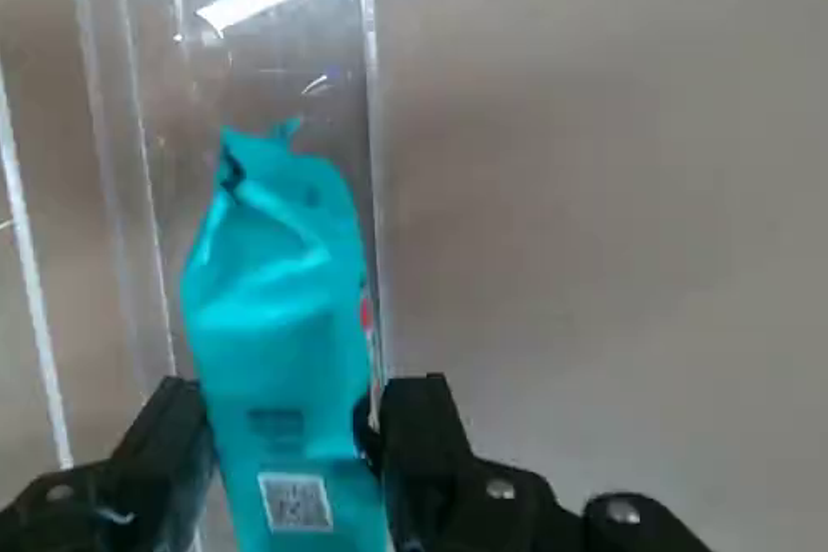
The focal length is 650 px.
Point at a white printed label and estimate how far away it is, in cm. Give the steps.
Location: (294, 499)
Endpoints: (264, 502), (329, 502)
Span in pixels = 329 - 264 = 65 px
Real span ≈ 1.3 cm
Depth = focal length · real span / span in pixels = 650 · 1.3 / 65 = 13.0 cm
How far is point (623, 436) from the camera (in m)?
0.220
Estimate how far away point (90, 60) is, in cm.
19.5
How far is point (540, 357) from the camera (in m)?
0.214
